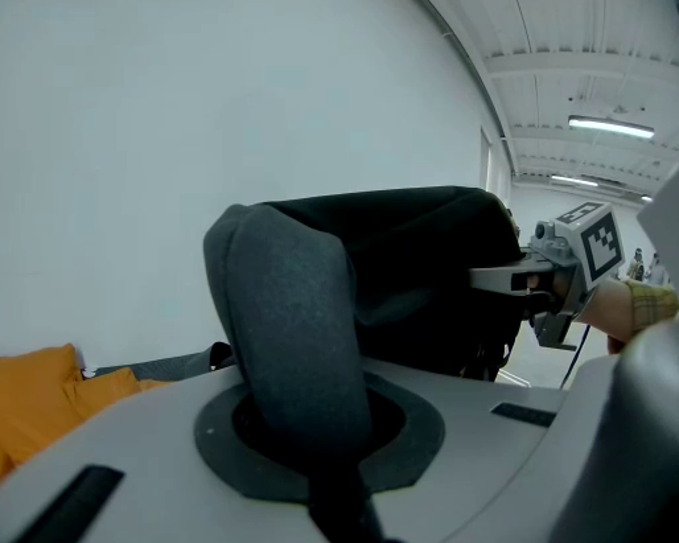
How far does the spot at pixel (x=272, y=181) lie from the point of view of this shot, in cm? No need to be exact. 51 cm
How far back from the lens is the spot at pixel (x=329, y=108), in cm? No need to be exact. 56 cm
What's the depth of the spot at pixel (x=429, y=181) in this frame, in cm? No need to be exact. 110 cm
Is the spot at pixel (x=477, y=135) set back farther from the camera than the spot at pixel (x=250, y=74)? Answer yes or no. Yes
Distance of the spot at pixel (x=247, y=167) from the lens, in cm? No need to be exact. 45 cm
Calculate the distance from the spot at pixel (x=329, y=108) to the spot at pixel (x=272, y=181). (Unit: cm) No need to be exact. 35 cm
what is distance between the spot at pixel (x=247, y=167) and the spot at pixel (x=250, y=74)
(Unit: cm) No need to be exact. 28 cm
